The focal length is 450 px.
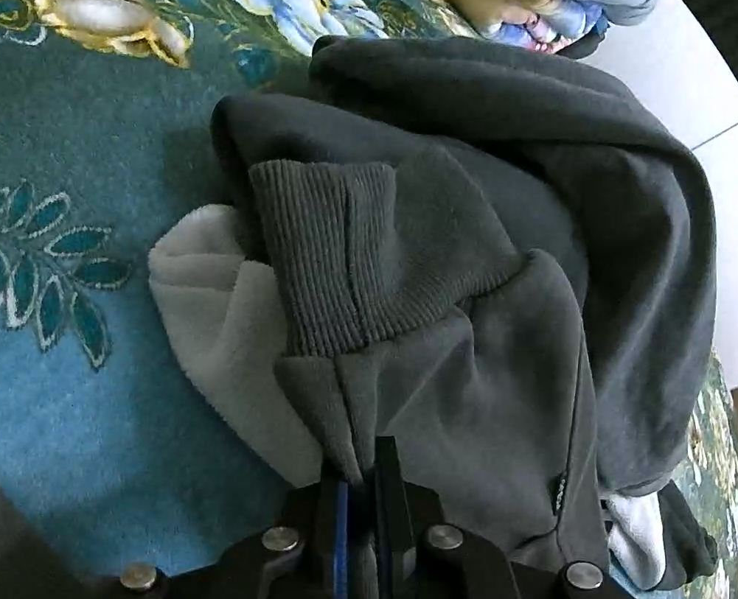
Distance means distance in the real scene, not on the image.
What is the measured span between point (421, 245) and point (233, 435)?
9.4 cm

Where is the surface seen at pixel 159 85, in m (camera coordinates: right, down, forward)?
(-0.108, -0.115, 0.202)

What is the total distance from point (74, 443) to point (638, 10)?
1163 mm

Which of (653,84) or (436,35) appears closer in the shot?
(436,35)

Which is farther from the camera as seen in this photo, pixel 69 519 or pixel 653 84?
pixel 653 84

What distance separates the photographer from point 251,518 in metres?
0.14

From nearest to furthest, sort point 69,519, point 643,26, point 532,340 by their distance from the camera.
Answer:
point 69,519, point 532,340, point 643,26

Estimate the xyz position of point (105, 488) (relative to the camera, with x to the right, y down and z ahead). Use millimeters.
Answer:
(-83, 59, 117)

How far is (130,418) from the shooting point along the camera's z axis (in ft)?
0.43

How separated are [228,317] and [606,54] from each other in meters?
1.66

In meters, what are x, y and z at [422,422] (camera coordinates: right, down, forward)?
(0.016, 0.037, 0.132)

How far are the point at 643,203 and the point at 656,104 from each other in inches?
59.58

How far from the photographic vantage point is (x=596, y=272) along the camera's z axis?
8.17 inches

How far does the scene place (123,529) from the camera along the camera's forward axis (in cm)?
11.4

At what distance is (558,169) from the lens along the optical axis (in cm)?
20.8

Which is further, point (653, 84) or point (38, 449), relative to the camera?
point (653, 84)

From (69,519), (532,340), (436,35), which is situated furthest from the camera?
(436,35)

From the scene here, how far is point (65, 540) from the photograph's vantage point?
0.10 m

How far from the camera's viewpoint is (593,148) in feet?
0.65

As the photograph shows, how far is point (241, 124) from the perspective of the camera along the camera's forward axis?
0.527 ft

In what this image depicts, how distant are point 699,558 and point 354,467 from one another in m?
0.46

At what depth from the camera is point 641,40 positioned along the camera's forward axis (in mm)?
1164

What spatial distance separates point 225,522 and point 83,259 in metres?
0.11
